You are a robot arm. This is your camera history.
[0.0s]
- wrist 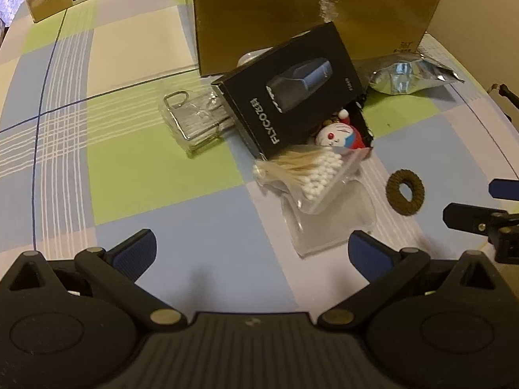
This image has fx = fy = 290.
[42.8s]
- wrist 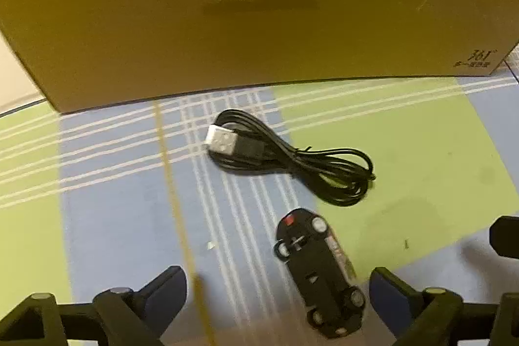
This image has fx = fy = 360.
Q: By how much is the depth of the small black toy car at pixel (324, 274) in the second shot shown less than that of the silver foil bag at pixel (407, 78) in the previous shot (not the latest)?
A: 163 millimeters.
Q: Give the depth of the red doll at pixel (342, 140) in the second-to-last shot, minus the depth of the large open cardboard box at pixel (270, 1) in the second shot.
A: 92 millimeters.
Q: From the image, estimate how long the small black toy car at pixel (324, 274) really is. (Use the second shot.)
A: Around 68 millimeters.
